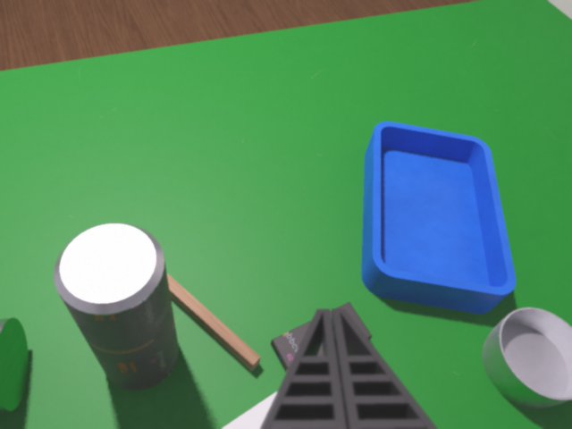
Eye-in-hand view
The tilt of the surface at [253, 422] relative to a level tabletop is 0 degrees.
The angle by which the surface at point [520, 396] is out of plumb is 4 degrees.
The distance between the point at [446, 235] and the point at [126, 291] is 12.0 inches.
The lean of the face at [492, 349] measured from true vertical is 2 degrees.
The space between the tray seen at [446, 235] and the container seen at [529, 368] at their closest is 0.5 inches.
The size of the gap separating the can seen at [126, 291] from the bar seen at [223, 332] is 0.7 inches.
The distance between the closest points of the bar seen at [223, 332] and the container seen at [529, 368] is 6.9 inches.
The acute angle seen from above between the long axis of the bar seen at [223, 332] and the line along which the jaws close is 40 degrees.
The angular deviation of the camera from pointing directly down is 37 degrees.
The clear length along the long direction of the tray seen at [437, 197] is 6.5 inches.
